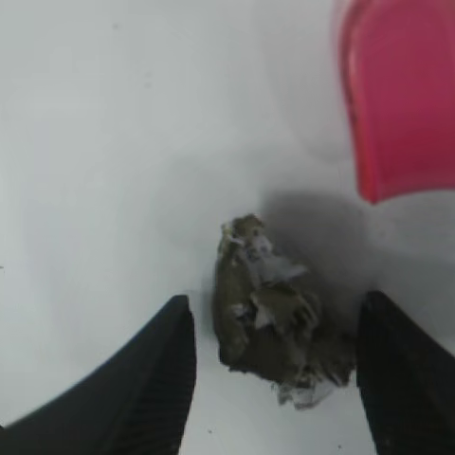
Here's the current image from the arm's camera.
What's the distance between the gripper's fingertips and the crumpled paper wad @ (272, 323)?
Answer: Roughly 1.8 cm
